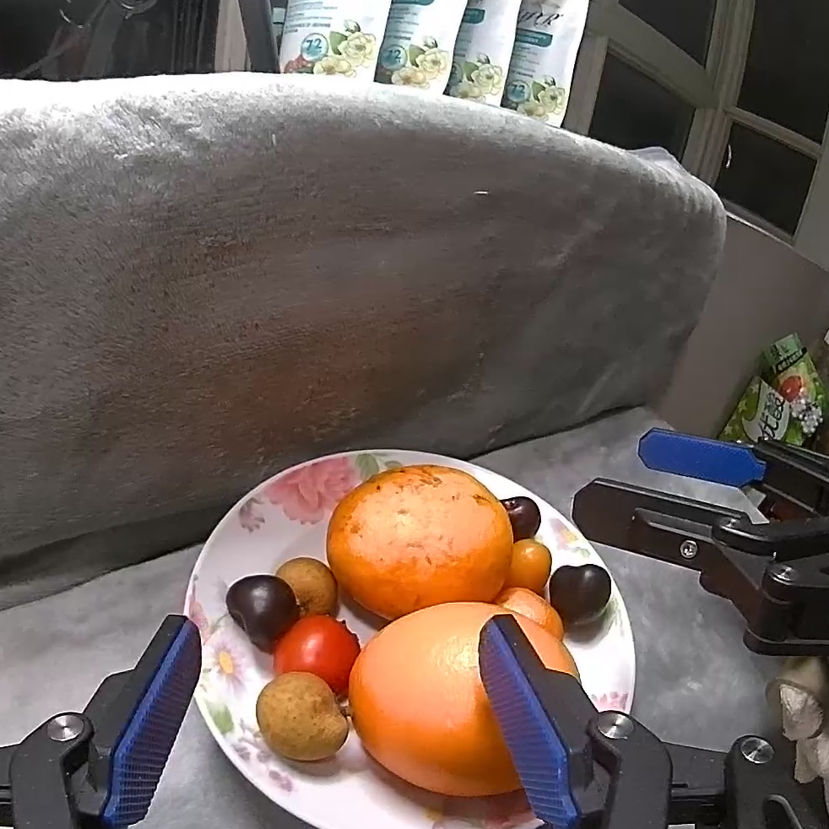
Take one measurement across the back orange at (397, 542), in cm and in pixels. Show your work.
True span ≈ 7.0 cm
Opposite edges: (326, 556), (510, 522)
Apparent span = √((510 − 326)² + (556 − 522)²) = 187 px
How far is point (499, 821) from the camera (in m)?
0.134
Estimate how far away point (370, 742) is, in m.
0.146
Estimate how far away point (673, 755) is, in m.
0.065
